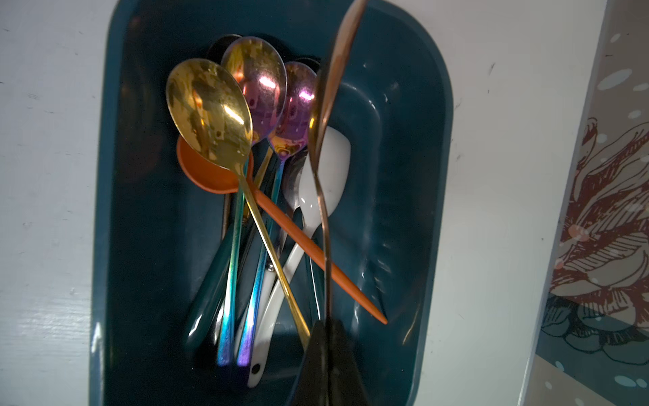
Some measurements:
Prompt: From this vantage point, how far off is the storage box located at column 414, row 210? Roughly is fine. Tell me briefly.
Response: 0.15 m.

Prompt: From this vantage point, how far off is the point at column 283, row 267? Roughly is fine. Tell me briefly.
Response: 0.16 m.

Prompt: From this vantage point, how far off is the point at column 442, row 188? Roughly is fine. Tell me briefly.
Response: 0.13 m.

